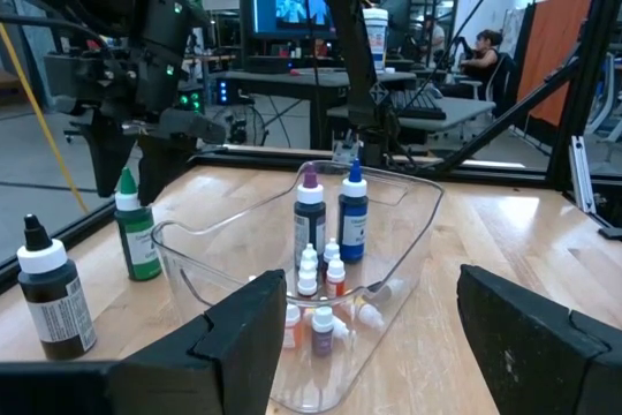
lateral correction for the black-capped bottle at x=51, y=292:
left
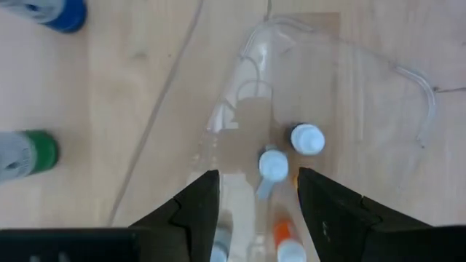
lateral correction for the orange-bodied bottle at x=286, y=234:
right
